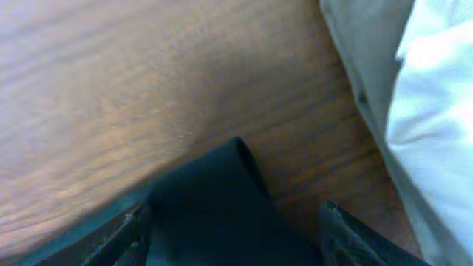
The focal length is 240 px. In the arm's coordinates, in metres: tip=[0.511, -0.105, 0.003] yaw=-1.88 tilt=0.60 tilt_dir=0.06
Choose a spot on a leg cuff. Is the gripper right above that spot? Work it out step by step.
Leg cuff: pixel (214, 193)
Where the gripper would land: (239, 214)
Error right in the picture ≈ -0.011 m
Error up in the picture ≈ 0.009 m
Picture right, in the arm's axes = (cos(yaw), sin(yaw)) = (cos(-1.88), sin(-1.88)) = (-0.304, -0.953)
Picture up, in the arm's axes = (-sin(yaw), cos(yaw)) = (0.953, -0.304)
Move = error right * picture right + error up * picture up = -0.011 * (-0.304, -0.953) + 0.009 * (0.953, -0.304) = (0.012, 0.008) m
Goal = tip + move = (0.511, -0.105) + (0.012, 0.008) = (0.523, -0.097) m
Distance to move = sqrt(0.012^2 + 0.008^2) = 0.014 m
Lined up (within 0.02 m)? 0.014 < 0.02, so yes
